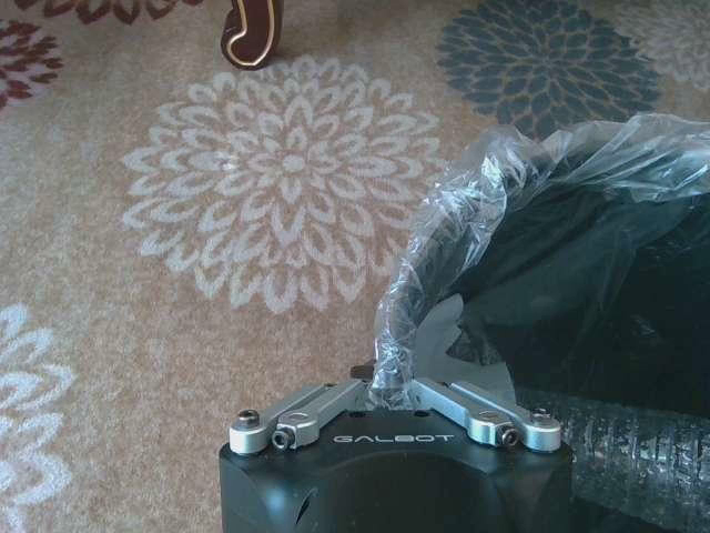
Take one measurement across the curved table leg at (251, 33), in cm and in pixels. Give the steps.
Actual size ≈ 8.3 cm
Edge pixels: (223, 31), (279, 35)
Apparent size = √((279 - 223)² + (35 - 31)²) = 56 px
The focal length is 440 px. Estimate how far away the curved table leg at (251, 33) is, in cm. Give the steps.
Depth = focal length × actual size / apparent size = 440 × 8.3 / 56 = 65.2 cm
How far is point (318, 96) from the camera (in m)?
0.67
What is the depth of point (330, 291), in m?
0.52
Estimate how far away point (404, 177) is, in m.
0.60
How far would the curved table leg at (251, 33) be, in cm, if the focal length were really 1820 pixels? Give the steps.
Depth = focal length × actual size / apparent size = 1820 × 8.3 / 56 = 269.8 cm
